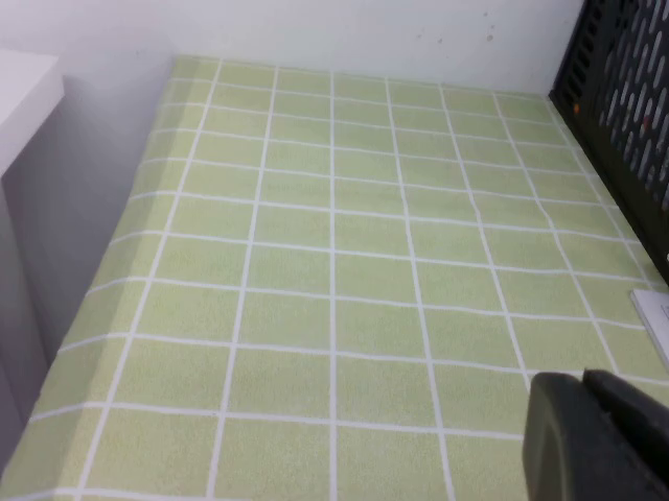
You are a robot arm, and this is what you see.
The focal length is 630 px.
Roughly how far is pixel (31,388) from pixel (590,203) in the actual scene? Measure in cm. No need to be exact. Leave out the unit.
63
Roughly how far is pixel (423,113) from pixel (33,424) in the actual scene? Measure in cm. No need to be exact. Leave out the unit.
39
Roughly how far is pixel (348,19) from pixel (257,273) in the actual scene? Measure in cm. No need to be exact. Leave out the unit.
30
